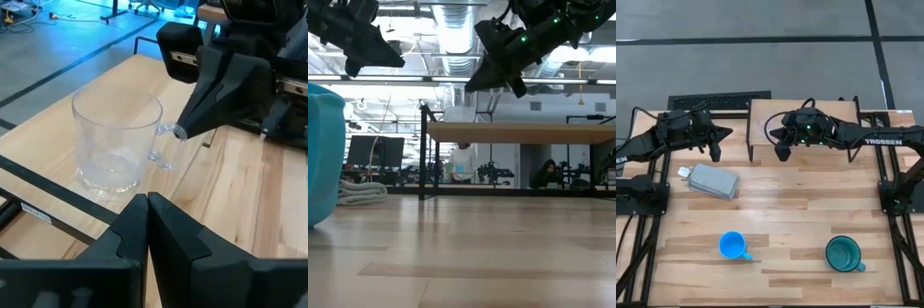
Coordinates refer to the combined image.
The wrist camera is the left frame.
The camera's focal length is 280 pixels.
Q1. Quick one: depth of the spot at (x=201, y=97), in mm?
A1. 232 mm

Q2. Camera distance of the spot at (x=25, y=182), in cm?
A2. 24 cm

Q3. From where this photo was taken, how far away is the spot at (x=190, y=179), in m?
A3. 0.51 m

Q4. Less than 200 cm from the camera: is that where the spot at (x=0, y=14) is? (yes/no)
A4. no

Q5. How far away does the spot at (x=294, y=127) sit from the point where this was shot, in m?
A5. 0.64 m

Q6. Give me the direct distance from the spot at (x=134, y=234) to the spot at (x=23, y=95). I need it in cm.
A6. 245 cm

